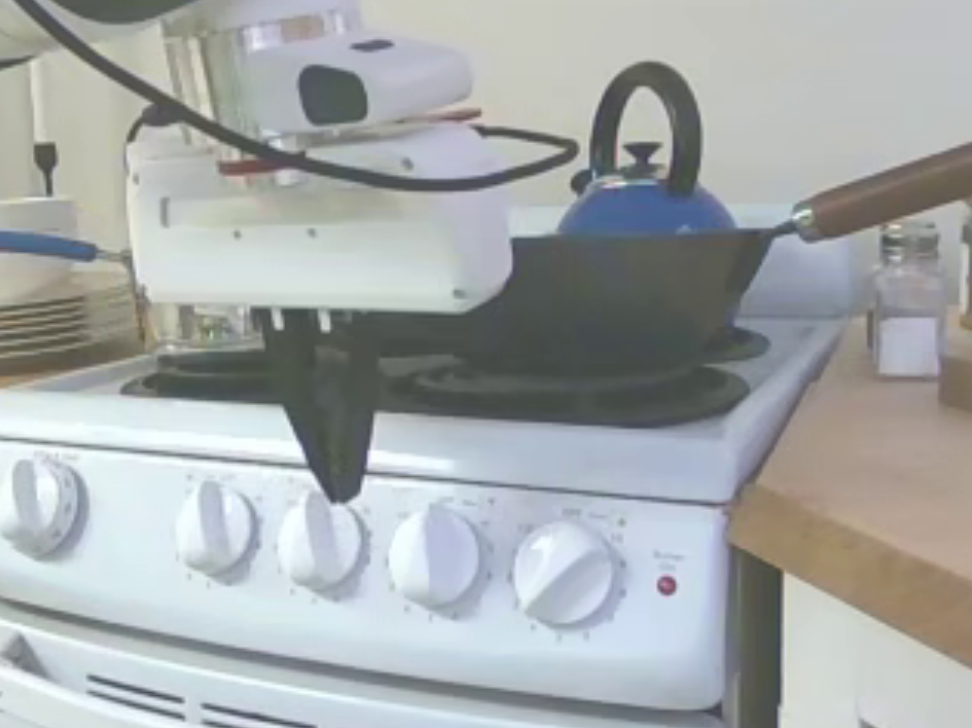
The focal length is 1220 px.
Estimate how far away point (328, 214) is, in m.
0.521
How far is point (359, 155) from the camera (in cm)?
48.7
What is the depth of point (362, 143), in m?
0.484
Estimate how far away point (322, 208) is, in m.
0.522
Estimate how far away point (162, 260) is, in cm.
59.2
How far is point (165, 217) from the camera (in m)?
0.586
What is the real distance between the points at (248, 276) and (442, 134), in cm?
12.1
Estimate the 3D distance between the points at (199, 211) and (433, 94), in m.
0.141
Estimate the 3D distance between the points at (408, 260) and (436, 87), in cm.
7.0
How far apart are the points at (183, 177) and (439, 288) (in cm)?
14.5
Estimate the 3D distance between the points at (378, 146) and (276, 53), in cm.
5.8
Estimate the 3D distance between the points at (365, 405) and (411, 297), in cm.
8.8
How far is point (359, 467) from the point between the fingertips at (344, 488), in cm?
1.5
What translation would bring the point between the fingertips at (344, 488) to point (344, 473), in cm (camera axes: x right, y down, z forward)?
0.0, -1.0, -1.7
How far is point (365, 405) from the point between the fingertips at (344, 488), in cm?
4.4
